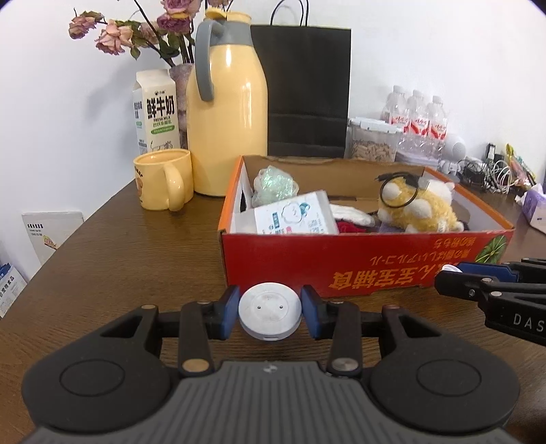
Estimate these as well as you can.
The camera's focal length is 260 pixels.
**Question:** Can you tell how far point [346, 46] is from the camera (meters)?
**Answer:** 0.398

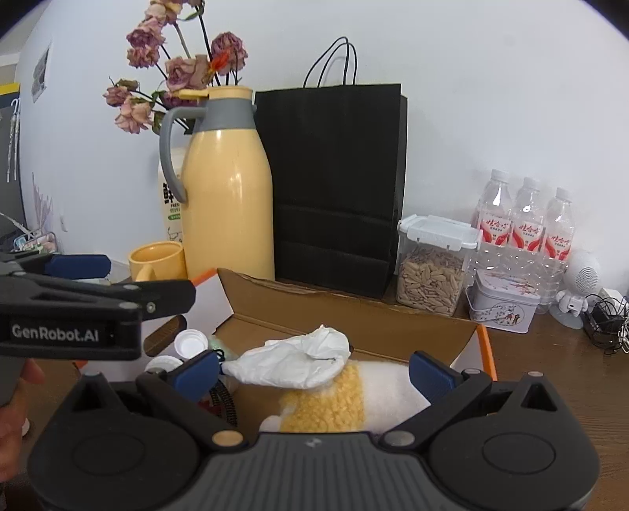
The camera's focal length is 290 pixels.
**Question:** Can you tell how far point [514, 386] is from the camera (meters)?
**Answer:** 0.074

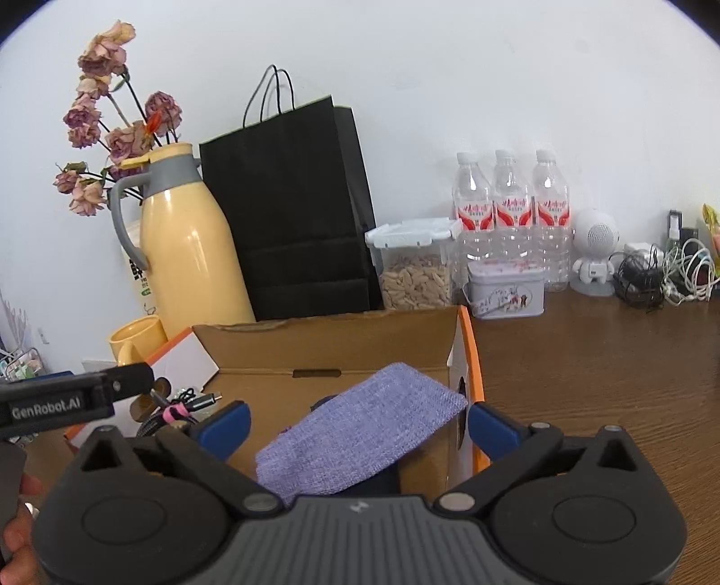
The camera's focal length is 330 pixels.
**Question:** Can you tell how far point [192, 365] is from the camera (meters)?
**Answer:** 0.371

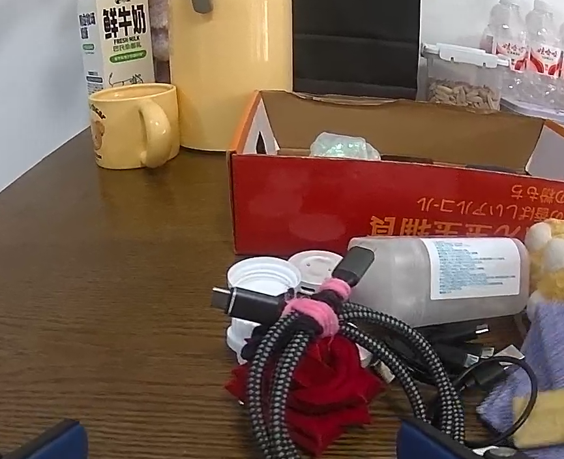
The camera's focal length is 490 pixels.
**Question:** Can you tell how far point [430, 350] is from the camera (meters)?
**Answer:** 0.192

